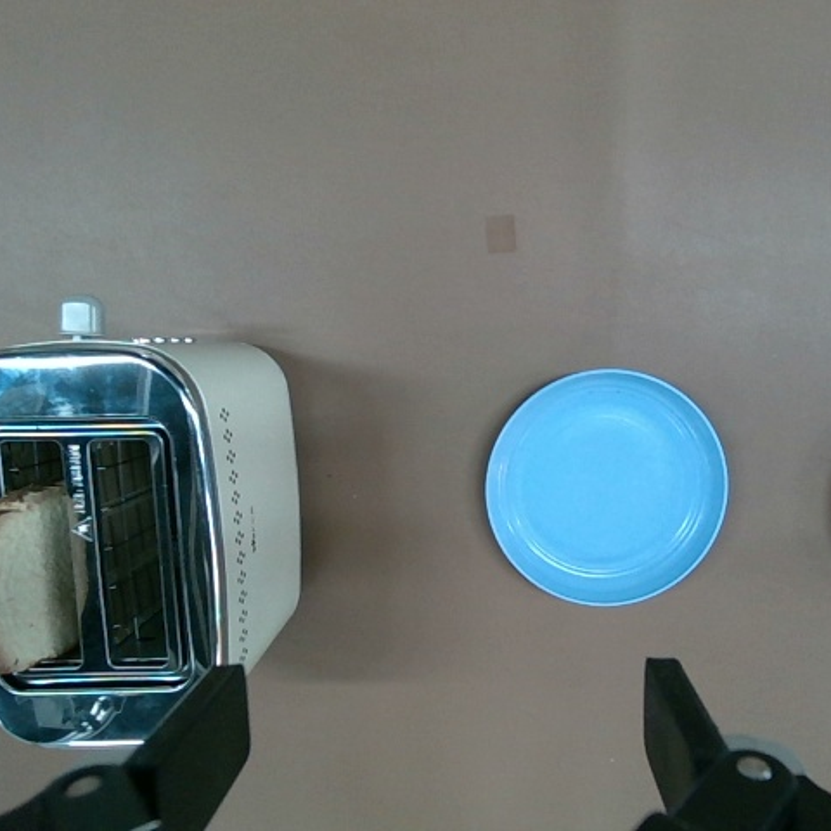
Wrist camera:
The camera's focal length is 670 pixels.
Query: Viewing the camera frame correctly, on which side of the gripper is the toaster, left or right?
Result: left
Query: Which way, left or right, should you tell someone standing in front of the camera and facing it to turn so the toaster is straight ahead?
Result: right
